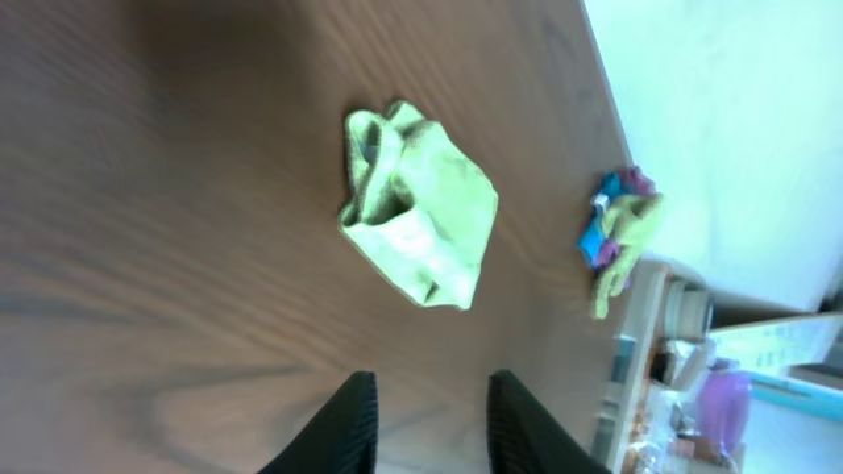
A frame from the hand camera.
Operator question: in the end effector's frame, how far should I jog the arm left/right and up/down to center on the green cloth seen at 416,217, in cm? Left: 0.5 cm and down: 3.0 cm.
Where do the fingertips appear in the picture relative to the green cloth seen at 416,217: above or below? Below.
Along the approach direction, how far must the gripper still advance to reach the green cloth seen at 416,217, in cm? 16.7 cm.
